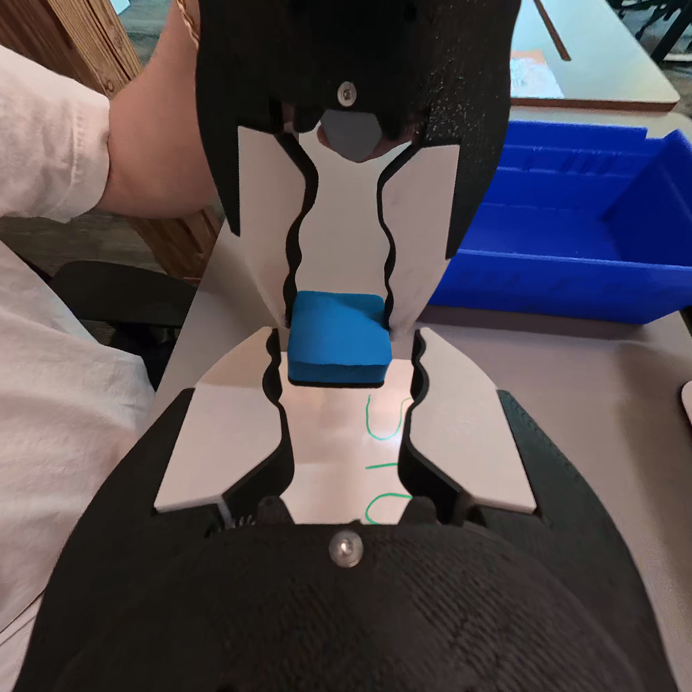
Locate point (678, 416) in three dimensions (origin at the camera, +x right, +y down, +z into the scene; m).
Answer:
(0.331, 0.070, 0.289)

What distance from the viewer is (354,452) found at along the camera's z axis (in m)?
0.275

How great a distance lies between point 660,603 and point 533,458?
1.007ft

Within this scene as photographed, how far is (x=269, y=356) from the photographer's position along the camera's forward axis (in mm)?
104

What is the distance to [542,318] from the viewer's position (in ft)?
1.118

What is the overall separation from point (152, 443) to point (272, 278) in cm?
8.6

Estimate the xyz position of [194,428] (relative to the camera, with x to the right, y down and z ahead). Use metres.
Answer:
(-0.040, 0.022, 0.077)

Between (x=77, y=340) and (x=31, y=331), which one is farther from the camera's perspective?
(x=77, y=340)

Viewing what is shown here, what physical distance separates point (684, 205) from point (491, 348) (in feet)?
0.820

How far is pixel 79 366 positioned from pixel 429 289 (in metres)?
0.336

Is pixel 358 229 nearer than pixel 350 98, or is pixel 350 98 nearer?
pixel 350 98

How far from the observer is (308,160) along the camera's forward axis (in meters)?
0.114

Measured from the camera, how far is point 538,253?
0.381 metres

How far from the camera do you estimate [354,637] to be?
0.041m

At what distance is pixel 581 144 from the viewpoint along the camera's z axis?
1.147 feet

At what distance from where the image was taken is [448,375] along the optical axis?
0.315 feet

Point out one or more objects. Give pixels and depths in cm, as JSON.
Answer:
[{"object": "whiteboard", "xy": [329, 449], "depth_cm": 27.7}]

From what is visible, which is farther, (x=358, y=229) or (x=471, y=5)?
(x=358, y=229)
